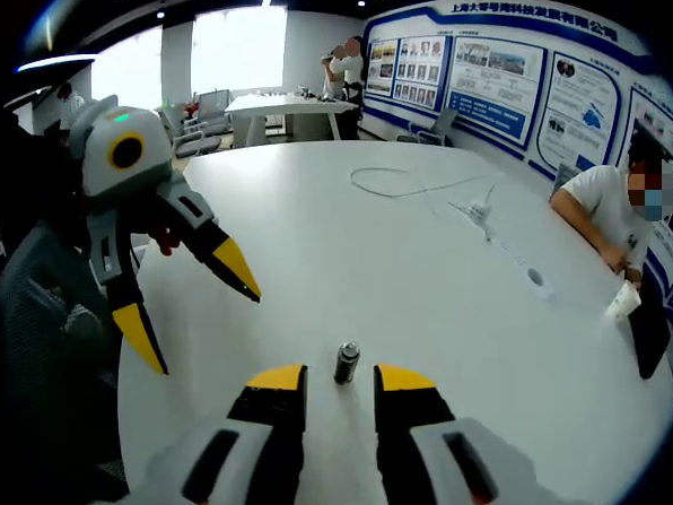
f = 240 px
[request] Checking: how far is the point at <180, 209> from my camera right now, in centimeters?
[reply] around 14.9 centimeters
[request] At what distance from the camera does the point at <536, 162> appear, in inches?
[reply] around 54.4 inches
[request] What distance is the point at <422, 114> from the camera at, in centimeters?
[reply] around 259.9 centimeters
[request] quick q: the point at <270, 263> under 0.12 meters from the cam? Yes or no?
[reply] no
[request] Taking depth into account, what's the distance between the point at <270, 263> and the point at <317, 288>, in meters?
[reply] around 0.071 meters
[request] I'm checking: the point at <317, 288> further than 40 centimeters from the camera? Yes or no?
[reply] no
